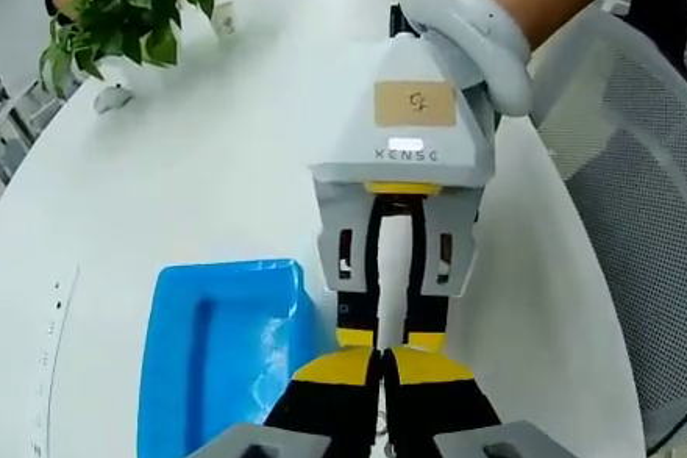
Tell me how long the tan sticker is, end to end. Tell me briefly.
Around 1.0in long.
Quick one: depth of the tan sticker? Tell me briefly.
3.9in.
